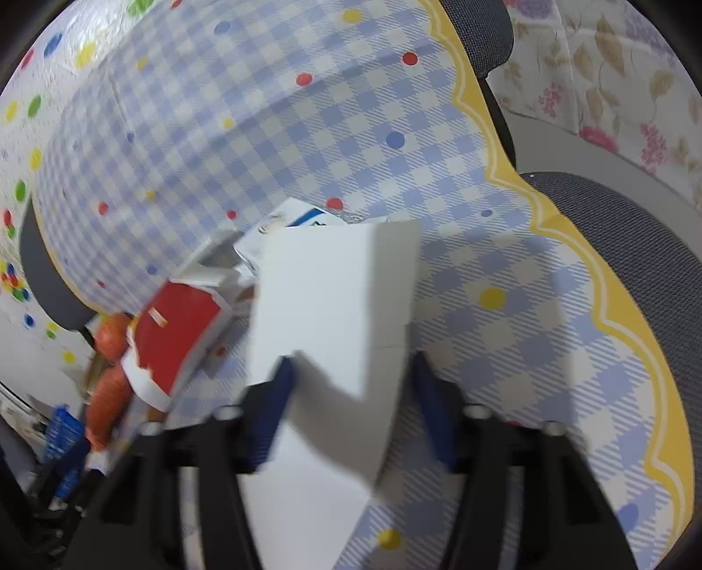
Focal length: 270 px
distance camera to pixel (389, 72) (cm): 15.1
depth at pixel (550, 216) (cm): 13.3
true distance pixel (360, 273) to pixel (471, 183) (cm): 14.4
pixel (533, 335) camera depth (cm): 10.2
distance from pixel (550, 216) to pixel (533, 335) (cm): 8.8
